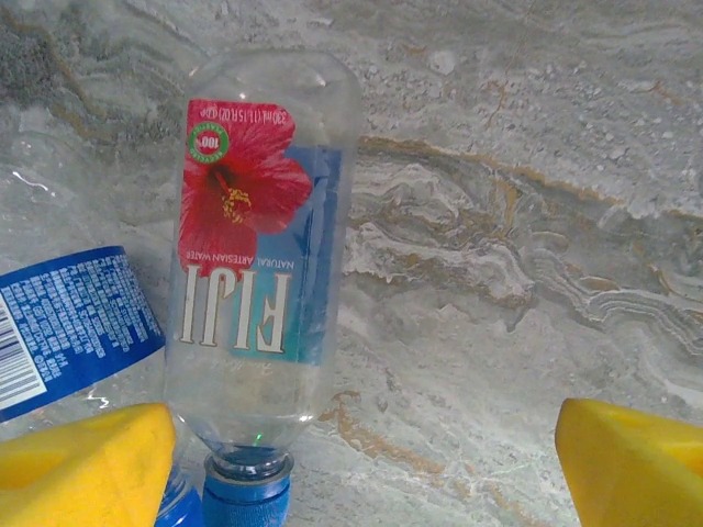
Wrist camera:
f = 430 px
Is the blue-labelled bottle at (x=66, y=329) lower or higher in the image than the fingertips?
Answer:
higher
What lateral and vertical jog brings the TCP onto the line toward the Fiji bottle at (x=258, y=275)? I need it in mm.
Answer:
left: 31, up: 13
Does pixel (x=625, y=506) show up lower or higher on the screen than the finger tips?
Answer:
lower
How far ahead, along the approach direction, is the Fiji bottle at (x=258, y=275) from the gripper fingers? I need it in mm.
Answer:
47
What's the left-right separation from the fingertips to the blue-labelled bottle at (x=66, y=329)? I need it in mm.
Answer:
left: 93
